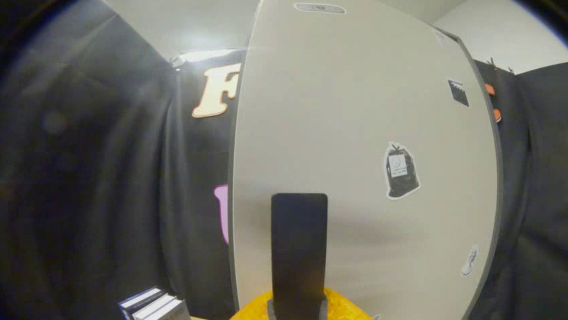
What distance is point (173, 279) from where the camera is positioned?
2.210 feet

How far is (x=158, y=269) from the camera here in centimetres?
65.1

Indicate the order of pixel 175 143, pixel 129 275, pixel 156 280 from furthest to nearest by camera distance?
pixel 175 143 > pixel 156 280 > pixel 129 275

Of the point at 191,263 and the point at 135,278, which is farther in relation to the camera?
the point at 191,263

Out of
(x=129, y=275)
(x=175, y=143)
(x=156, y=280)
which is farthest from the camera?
(x=175, y=143)

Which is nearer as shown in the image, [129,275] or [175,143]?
[129,275]

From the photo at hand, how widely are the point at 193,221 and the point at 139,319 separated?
47.6 centimetres

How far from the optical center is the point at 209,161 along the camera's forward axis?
31.23 inches

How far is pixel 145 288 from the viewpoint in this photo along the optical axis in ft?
1.807

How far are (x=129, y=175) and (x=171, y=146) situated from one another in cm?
22.9

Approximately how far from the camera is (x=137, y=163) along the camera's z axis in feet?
2.256

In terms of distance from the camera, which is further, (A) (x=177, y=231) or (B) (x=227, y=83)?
(B) (x=227, y=83)

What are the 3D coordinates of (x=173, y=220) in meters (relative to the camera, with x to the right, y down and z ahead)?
(-0.430, 0.242, 0.740)

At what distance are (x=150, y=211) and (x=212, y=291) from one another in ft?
1.362

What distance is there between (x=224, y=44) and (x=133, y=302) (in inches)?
80.05

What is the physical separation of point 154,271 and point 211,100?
807 mm

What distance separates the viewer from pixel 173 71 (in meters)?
0.899

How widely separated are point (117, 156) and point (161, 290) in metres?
0.505

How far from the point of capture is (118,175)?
595 mm

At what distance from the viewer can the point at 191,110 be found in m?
0.866

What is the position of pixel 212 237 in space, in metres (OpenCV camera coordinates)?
(-0.263, 0.305, 0.712)

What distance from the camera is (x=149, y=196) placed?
722mm

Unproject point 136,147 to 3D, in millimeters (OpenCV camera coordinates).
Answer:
(-544, -81, 691)
